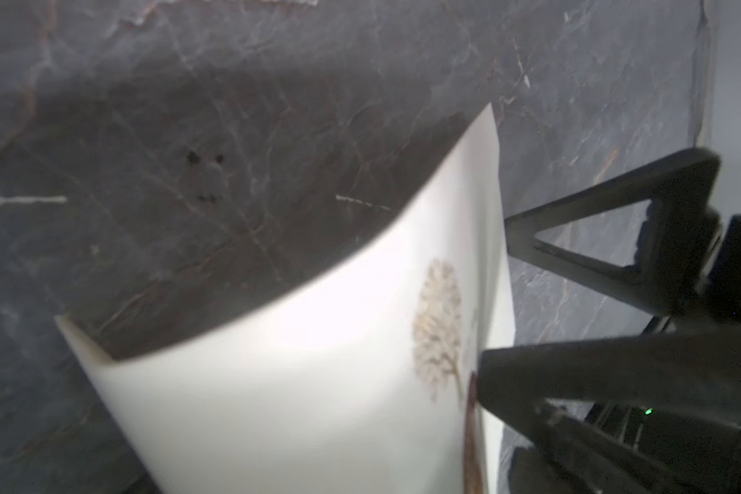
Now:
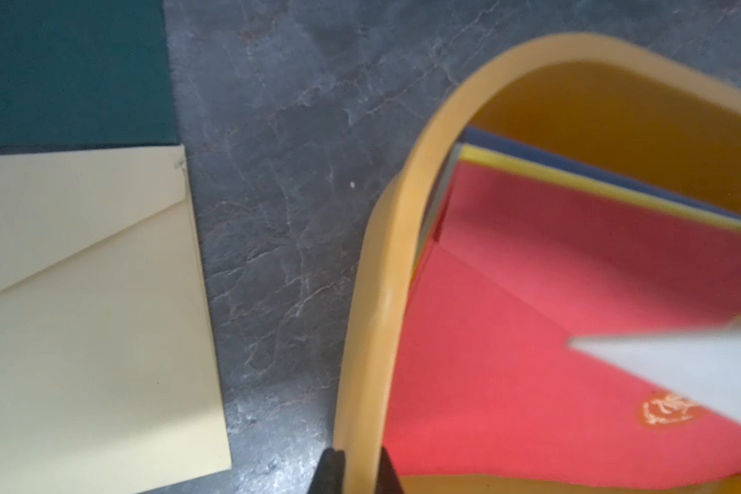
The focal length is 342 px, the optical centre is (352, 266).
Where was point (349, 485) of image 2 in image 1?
moved
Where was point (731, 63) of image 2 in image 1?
out of view
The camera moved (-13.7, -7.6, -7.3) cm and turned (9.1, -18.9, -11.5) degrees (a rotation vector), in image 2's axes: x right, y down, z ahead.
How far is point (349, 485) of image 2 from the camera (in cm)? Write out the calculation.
In image 1: it moved, so can't triangulate
Estimated depth ≈ 7.2 cm
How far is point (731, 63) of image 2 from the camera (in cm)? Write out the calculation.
In image 1: out of view, so can't triangulate
Estimated depth ≈ 17.3 cm
